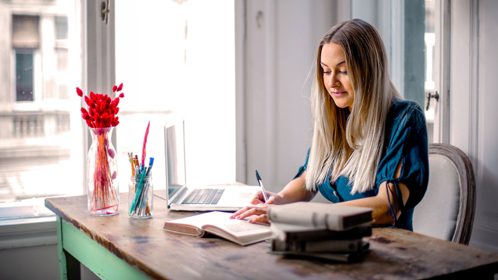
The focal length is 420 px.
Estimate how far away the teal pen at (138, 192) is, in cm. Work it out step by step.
Opposite edges: (143, 169), (131, 215)
Real size parallel to the image plane ≈ 15.0 cm
Size in pixels = sqrt((143 - 131)^2 + (215 - 169)^2) = 48 px
Depth = focal length * real size / size in pixels = 420 * 15.0 / 48 = 131.2 cm
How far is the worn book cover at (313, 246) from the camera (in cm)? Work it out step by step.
Opposite edges: (270, 246), (365, 245)
Real size parallel to the image plane ≈ 19.6 cm
Size in pixels = sqrt((365 - 270)^2 + (246 - 245)^2) = 95 px
Depth = focal length * real size / size in pixels = 420 * 19.6 / 95 = 86.7 cm
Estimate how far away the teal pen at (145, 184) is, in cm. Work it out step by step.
Opposite edges: (150, 157), (145, 218)
Real size parallel to the image plane ≈ 19.7 cm
Size in pixels = sqrt((150 - 145)^2 + (218 - 157)^2) = 61 px
Depth = focal length * real size / size in pixels = 420 * 19.7 / 61 = 135.6 cm
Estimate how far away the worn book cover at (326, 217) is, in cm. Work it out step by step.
Opposite edges: (267, 207), (372, 221)
Real size parallel to the image plane ≈ 21.4 cm
Size in pixels = sqrt((372 - 267)^2 + (221 - 207)^2) = 106 px
Depth = focal length * real size / size in pixels = 420 * 21.4 / 106 = 84.8 cm
